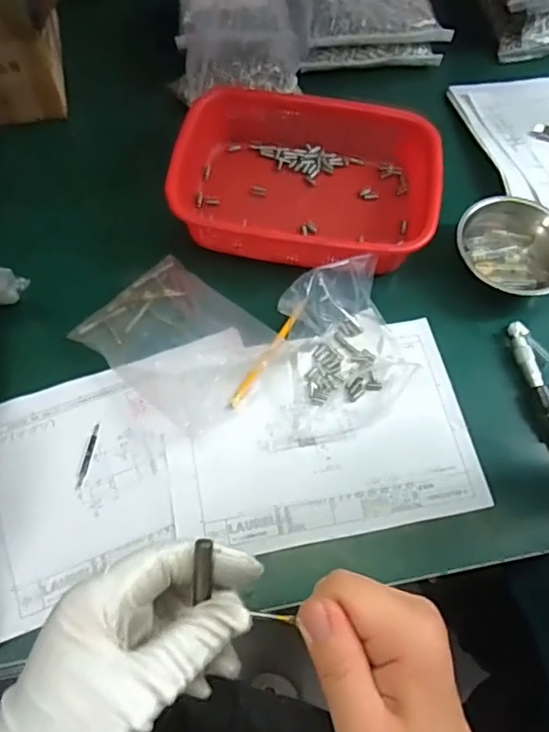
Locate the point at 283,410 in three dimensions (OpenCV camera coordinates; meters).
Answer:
(0.009, 0.045, 0.581)

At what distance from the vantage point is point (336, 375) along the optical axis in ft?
1.956

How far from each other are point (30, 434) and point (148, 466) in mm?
120

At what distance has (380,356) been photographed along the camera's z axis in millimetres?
607

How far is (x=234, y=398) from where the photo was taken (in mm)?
581

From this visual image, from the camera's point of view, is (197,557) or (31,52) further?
(31,52)

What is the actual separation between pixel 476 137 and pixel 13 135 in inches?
23.15

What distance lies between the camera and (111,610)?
239 millimetres

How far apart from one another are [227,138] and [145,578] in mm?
593

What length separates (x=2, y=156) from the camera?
2.514 feet

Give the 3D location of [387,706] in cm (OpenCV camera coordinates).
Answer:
(4.4, 13.3, 23.0)

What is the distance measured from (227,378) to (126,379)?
0.331ft

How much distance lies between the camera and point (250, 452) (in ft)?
1.849

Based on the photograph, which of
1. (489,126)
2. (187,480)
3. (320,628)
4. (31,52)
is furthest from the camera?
(489,126)

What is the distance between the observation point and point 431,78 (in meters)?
0.774

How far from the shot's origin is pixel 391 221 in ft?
2.215

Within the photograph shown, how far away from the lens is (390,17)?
2.423 feet

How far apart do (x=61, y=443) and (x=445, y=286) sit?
0.440 meters

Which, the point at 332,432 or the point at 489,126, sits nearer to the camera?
the point at 332,432

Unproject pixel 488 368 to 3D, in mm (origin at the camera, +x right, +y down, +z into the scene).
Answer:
(223, 3, 611)

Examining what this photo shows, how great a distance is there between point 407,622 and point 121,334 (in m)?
0.453

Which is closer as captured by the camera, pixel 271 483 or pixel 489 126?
pixel 271 483

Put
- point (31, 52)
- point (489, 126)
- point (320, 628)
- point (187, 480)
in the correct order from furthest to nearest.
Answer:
point (489, 126) > point (31, 52) > point (187, 480) > point (320, 628)
